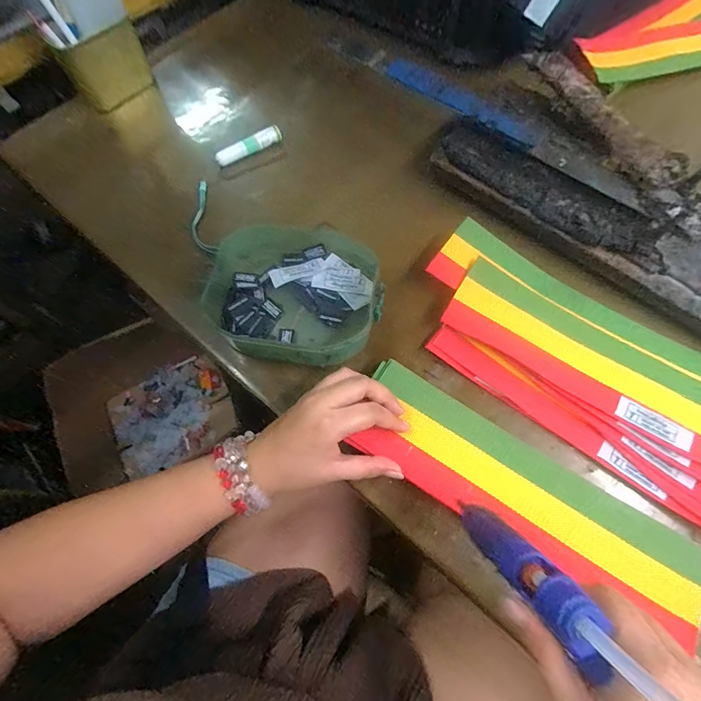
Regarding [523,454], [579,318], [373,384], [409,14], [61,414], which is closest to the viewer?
[373,384]

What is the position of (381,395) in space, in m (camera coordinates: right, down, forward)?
(0.025, 0.037, 0.324)

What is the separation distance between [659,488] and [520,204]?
0.29 metres

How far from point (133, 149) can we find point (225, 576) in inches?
24.29

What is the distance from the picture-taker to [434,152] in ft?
1.46

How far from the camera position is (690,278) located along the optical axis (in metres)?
0.38

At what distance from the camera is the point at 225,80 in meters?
0.66

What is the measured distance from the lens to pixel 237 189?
47.1 centimetres

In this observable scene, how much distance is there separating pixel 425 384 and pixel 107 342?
2.917 ft

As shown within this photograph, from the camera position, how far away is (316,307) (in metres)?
0.40

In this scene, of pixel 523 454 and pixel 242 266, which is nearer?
pixel 523 454

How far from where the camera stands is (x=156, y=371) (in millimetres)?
1137

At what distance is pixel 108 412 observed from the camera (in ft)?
3.68

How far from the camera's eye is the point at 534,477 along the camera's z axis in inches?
13.87

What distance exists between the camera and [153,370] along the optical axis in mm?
1128

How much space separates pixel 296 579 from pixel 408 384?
0.24 meters

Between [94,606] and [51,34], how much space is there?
0.62 meters

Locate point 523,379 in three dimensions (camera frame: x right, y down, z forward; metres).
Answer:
(0.161, 0.027, 0.367)

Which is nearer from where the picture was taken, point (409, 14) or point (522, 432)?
point (522, 432)

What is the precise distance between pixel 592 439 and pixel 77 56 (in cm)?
72.6

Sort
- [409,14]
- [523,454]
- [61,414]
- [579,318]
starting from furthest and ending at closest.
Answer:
[61,414] → [409,14] → [579,318] → [523,454]

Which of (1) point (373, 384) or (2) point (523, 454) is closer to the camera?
(1) point (373, 384)

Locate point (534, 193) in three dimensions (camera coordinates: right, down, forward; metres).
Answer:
(0.195, -0.166, 0.417)
